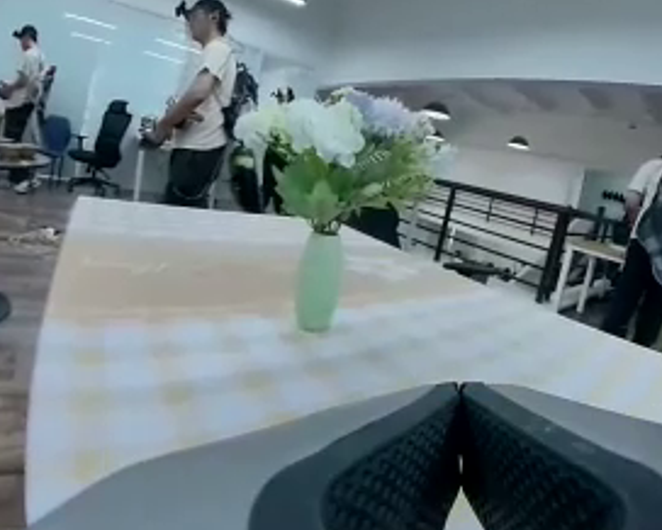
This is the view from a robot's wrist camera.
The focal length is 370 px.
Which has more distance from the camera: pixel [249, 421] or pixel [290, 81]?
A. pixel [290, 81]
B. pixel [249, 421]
A
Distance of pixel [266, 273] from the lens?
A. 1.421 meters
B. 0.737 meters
B
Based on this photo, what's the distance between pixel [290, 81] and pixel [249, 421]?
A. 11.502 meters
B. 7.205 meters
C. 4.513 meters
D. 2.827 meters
B
